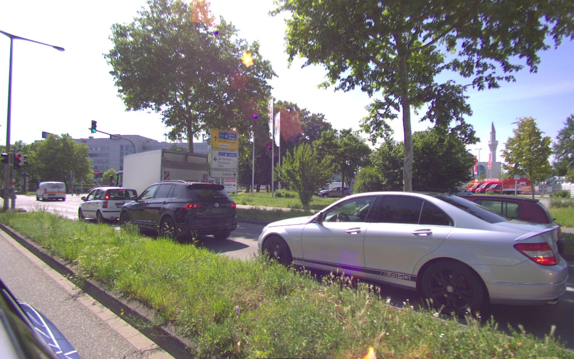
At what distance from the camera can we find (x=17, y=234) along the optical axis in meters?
8.36

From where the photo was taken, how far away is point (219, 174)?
59.7 ft

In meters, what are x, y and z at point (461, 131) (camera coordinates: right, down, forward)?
(7.82, -1.99, 13.07)

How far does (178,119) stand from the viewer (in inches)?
858

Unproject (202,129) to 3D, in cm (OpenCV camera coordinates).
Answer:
(-552, -329, 2056)

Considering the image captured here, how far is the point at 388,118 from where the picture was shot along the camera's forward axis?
14320 millimetres

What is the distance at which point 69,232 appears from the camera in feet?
24.9

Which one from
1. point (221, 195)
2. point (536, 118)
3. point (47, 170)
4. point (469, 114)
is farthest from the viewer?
point (47, 170)

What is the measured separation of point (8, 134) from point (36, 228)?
41.6 feet

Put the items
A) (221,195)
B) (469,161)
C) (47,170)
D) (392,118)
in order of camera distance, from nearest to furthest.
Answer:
(221,195) → (392,118) → (469,161) → (47,170)

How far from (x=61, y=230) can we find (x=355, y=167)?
2495 centimetres

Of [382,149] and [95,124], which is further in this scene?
[95,124]

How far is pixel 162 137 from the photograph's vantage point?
20143 millimetres

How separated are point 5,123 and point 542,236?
23.6 m

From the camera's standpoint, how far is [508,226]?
10.4 feet

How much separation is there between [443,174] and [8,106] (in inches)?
998

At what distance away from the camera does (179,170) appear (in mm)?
13969

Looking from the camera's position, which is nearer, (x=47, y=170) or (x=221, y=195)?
(x=221, y=195)

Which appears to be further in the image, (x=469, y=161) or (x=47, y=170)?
(x=47, y=170)

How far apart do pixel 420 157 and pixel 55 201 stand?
34.2 metres

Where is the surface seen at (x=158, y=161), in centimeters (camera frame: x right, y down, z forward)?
(-582, -76, 1403)

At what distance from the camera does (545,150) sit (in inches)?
780

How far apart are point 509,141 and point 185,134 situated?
2461cm
